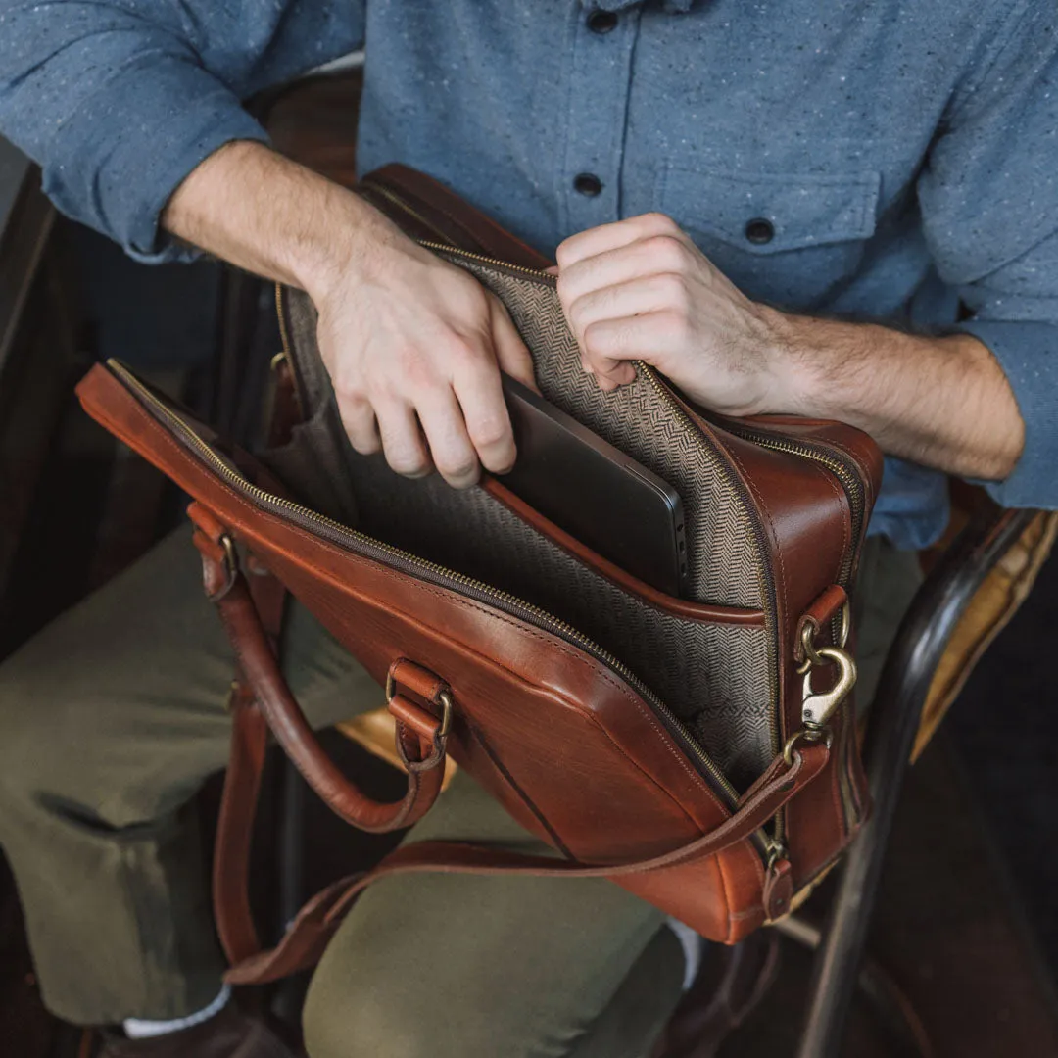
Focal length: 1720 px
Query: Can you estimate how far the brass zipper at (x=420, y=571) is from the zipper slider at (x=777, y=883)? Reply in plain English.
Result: Measured point to point, the zipper slider at (x=777, y=883) and the brass zipper at (x=420, y=571) are 9.3 inches apart.
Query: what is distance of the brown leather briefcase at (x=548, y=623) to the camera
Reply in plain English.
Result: From the viewpoint of this photo, the brown leather briefcase at (x=548, y=623) is 30.1 inches away.
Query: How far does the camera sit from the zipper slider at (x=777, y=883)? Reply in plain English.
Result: The camera sees the zipper slider at (x=777, y=883) at a depth of 33.1 inches.
